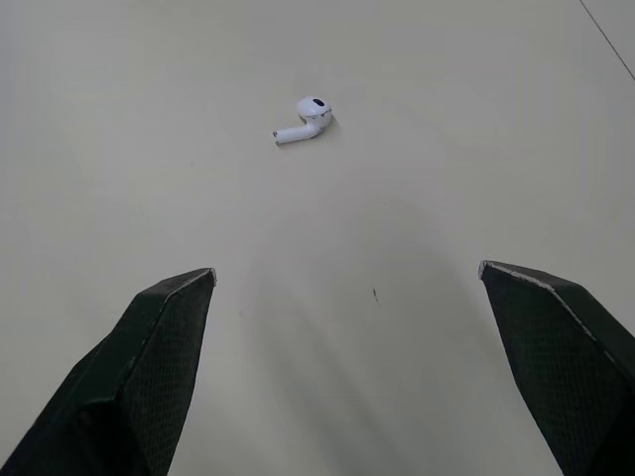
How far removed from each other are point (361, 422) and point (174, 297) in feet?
0.364

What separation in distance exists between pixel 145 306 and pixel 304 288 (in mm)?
100

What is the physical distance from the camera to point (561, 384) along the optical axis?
69 millimetres

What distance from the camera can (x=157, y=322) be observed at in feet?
0.222

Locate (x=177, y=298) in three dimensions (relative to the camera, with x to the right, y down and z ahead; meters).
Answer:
(-0.028, 0.011, 0.077)

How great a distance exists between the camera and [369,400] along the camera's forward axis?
0.157 metres

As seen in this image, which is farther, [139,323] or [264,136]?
[264,136]

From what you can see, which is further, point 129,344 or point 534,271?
point 534,271

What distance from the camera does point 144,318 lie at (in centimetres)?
6.8

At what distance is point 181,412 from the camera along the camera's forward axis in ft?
0.251

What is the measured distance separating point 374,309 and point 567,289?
0.316ft

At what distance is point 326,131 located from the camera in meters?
0.191

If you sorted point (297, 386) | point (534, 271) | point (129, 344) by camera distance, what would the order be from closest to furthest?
point (129, 344)
point (534, 271)
point (297, 386)

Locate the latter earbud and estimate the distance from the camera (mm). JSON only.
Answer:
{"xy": [315, 125], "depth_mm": 188}

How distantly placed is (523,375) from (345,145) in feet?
0.443

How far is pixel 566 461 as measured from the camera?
0.069m

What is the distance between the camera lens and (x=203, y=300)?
0.094 m

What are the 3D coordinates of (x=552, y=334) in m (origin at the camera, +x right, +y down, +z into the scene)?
(0.044, 0.017, 0.072)
